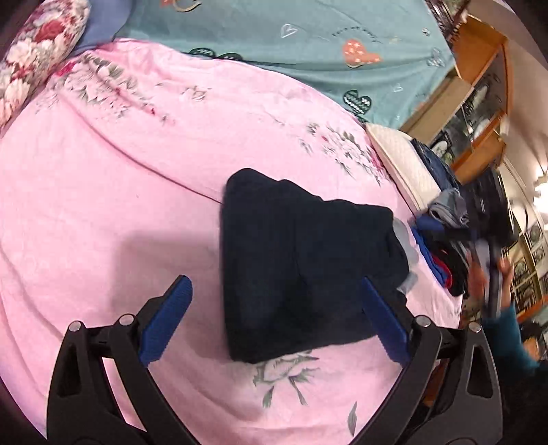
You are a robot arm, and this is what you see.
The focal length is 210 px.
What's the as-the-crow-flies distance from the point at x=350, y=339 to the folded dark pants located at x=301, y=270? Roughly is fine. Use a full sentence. The segment joining the point at x=350, y=339 and the folded dark pants located at x=301, y=270 has a length of 0.10 m.
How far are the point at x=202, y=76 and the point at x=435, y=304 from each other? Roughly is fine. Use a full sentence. The segment joining the point at x=202, y=76 and the point at x=435, y=304 has a length of 0.68 m.
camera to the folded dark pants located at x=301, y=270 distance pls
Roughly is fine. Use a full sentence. The folded dark pants located at x=301, y=270 sits 0.17 m from the camera.
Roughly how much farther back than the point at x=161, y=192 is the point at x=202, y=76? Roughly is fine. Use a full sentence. With the point at x=161, y=192 set to zero depth, the point at x=202, y=76 sits at 0.14 m.
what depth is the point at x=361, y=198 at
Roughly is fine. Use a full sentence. In this image, the depth of the point at x=361, y=198 is roughly 0.42 m.
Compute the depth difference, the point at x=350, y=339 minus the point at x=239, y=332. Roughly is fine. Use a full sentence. The point at x=350, y=339 is more remote from the camera than the point at x=239, y=332 by 0.04 m.
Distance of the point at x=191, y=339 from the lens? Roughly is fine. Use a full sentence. The estimated depth of the point at x=191, y=339 from the camera is 0.13 m.
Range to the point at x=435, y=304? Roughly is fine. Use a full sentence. From the viewpoint of this photo, the point at x=435, y=304 is 0.33 m away.
